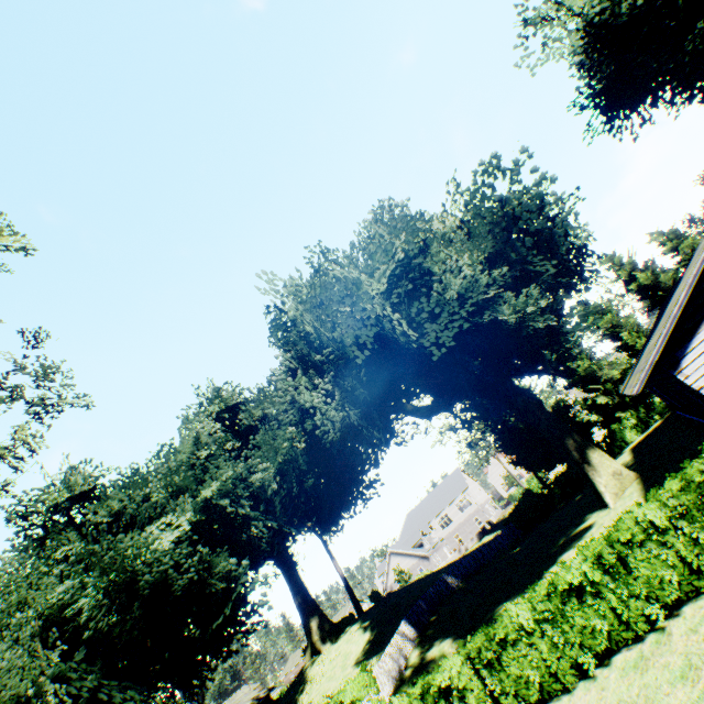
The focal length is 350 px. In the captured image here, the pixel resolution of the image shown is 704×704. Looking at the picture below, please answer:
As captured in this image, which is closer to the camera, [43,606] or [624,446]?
[43,606]

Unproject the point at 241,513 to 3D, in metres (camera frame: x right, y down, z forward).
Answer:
(-10.55, 15.38, 33.59)

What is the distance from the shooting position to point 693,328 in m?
11.6

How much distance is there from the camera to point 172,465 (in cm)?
2984

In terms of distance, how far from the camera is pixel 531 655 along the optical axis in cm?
882

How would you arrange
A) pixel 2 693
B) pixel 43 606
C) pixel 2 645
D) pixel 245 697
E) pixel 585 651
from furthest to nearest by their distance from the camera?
pixel 245 697, pixel 43 606, pixel 2 645, pixel 2 693, pixel 585 651

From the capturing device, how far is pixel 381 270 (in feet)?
56.2

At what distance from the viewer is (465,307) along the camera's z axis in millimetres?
16859

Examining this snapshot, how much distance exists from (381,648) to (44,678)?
20544mm

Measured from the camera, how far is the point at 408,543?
61.5m

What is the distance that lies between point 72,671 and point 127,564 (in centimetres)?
587

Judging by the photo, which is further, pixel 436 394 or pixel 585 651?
pixel 436 394

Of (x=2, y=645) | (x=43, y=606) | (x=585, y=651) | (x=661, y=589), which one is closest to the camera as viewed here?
(x=661, y=589)

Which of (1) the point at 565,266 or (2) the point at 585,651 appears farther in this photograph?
(1) the point at 565,266

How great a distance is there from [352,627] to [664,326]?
36.7m

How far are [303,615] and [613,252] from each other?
161ft

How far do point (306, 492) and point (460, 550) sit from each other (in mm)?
33527

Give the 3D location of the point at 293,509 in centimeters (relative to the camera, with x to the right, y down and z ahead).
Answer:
(-605, 1623, 3619)

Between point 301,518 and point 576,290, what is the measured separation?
1308 inches

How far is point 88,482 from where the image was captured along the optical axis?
2759 cm

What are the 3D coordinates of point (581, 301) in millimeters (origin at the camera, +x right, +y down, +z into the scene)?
(16320, -3561, 25047)

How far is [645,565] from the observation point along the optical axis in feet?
26.5

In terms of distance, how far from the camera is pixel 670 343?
39.0ft
